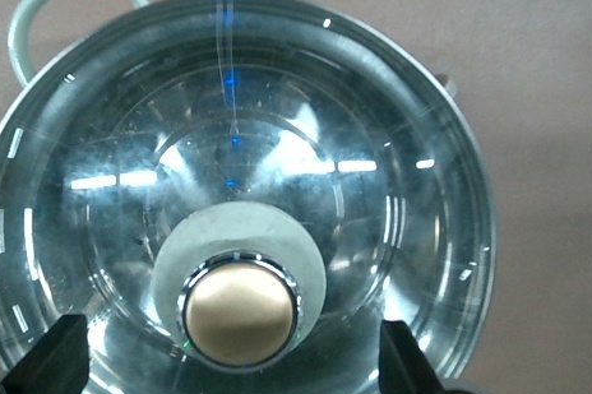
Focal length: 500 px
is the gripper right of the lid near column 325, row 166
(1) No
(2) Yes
1
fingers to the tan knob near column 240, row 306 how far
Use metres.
0.013 m
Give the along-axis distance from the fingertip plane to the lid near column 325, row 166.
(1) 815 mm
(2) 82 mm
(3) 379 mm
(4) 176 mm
2
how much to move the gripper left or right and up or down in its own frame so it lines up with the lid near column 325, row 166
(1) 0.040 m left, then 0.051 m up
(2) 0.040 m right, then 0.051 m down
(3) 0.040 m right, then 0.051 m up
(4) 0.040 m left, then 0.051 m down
3
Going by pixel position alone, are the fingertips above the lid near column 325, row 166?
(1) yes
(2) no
2
